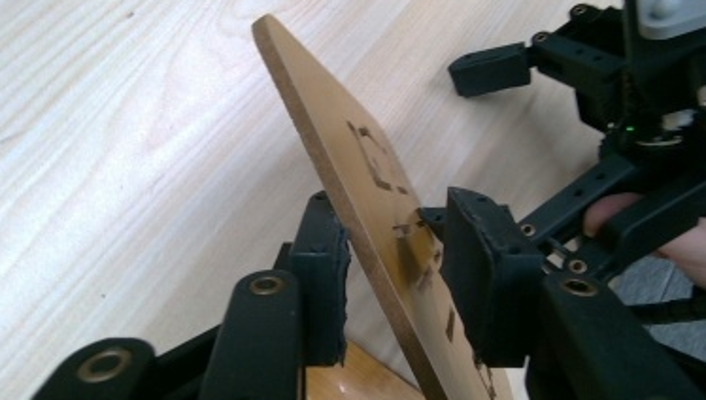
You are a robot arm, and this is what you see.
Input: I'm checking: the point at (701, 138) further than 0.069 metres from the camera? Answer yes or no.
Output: Yes.
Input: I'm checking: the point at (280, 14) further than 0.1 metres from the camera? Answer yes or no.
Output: Yes.
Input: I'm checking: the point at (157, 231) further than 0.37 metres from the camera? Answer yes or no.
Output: No.
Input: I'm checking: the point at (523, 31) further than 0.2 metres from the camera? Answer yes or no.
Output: Yes.
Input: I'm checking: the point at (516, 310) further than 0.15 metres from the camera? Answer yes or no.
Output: No.
